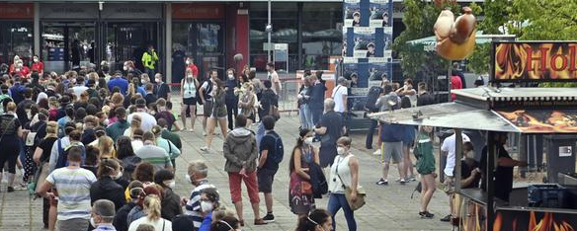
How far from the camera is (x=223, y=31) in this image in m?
53.4

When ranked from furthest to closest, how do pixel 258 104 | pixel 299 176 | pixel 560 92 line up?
1. pixel 258 104
2. pixel 299 176
3. pixel 560 92

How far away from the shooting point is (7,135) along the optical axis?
21827 mm

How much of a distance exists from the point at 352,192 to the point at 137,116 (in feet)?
11.7

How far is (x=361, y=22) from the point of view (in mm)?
33863

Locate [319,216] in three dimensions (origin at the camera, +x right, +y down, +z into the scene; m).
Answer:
(0.25, 0.81, 10.92)

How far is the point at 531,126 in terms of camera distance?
1421 centimetres

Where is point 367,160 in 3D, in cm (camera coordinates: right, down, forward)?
(164, 94, 2864)

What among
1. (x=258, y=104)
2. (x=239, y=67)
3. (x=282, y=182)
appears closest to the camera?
(x=282, y=182)

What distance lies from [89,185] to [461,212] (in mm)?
4606

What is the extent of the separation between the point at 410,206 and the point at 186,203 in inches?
363

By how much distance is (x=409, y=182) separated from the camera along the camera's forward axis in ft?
81.4

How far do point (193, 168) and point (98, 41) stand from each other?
125 feet

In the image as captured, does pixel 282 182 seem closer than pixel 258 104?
Yes

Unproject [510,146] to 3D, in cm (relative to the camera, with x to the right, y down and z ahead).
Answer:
(438, 62, 2711)

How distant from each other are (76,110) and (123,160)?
19.4 feet

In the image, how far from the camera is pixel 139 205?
12183mm

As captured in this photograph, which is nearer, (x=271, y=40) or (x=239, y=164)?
(x=239, y=164)

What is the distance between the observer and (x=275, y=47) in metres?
47.3

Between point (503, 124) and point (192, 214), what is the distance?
143 inches

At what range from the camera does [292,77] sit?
147 feet

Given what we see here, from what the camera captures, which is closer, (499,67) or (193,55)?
(499,67)

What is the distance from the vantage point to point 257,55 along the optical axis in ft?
174
